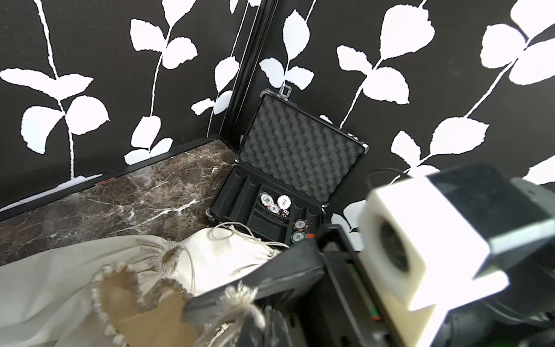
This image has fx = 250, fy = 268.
Determine whether the spot at pixel (501,84) is located at a distance greater than 30 inches from the camera. Write 1 for yes and 0 for no.
0
Determine whether the spot at pixel (541,64) is located at a distance greater than 8 inches from the camera. Write 1 for yes and 0 for no.
1
Determine whether the spot at pixel (146,260) is located at a distance greater than 28 inches from the camera. Write 1 for yes and 0 for no.
0
Determine whether the spot at pixel (356,270) is located at a distance greater than 3 inches from the camera. Write 1 for yes and 0 for no.
1
Determine whether the spot at pixel (95,124) is located at a distance greater than 50 inches from the camera. Write 1 for yes and 0 for no.
0
Determine whether the spot at pixel (335,66) is located at a distance greater than 60 inches from the camera. Write 1 for yes and 0 for no.
0
